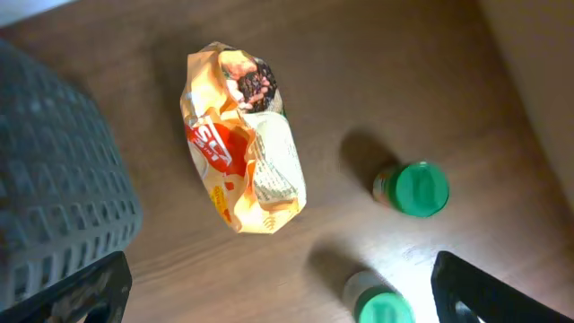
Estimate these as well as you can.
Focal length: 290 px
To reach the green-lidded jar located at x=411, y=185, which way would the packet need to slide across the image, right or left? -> right
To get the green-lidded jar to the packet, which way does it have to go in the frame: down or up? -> up
